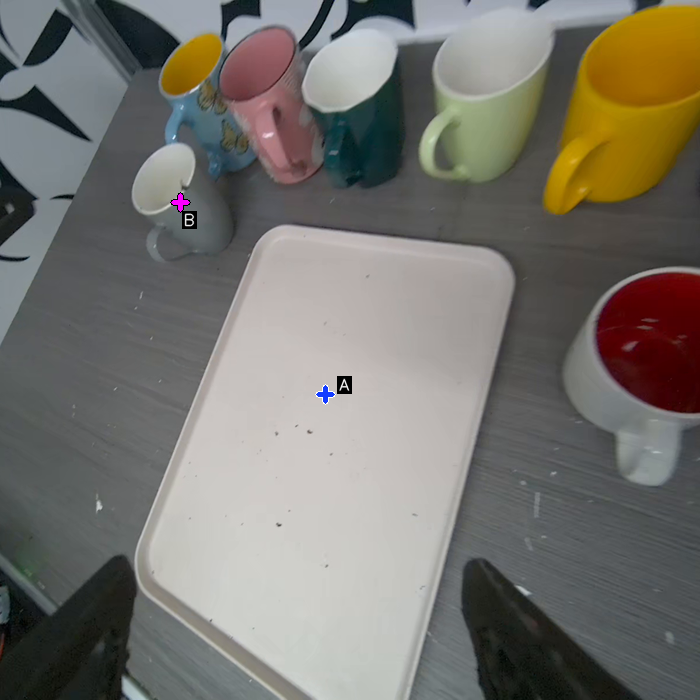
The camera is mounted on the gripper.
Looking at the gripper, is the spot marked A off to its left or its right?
right
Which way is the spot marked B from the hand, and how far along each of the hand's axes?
left 113 millimeters, up 36 millimeters, forward 361 millimeters
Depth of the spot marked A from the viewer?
375 millimeters
